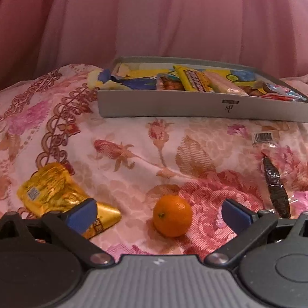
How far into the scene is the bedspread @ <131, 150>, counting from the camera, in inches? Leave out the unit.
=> 8.6
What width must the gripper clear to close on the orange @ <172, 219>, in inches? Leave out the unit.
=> 1.5
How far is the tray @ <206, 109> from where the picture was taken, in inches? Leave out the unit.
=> 9.6
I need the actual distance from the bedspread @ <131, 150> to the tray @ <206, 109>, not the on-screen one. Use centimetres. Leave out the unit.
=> 10.8
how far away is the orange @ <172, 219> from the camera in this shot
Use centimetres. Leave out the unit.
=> 16.4
